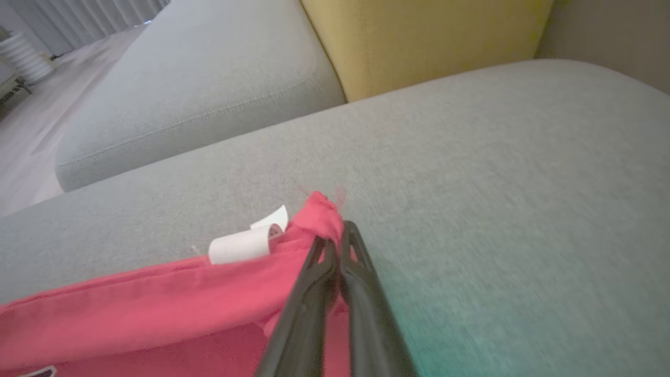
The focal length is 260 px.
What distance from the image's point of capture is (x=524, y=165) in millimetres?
186

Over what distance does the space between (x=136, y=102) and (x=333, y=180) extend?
0.45 m

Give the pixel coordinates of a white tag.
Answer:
(244, 244)

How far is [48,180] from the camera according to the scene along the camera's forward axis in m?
1.08

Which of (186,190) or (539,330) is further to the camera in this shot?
(186,190)

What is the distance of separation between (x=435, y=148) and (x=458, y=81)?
0.461 ft

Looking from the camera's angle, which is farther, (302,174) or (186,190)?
(186,190)

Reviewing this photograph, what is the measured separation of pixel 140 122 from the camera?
42.7 cm

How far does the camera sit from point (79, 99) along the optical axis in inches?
64.32

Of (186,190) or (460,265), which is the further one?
(186,190)

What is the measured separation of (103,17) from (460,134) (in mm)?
4021

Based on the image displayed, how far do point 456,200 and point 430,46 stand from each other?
27.7 cm

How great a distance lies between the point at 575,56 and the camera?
35.1 cm

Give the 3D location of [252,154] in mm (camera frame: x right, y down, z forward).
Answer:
(-84, -56, 261)

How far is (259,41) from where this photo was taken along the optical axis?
1.668 ft

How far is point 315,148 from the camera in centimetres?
24.3

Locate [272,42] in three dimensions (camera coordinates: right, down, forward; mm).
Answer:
(-123, -327, 499)

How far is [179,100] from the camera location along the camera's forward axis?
16.97 inches
